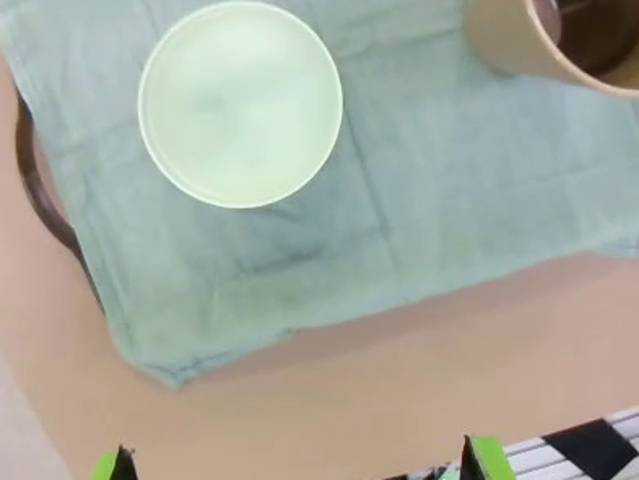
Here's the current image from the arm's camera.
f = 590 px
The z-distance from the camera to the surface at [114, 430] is 45 cm.
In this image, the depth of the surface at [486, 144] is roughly 37 cm.
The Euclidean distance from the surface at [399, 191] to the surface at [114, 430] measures 30 cm.
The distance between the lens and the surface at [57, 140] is 38 cm.
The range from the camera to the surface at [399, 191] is 38 cm.
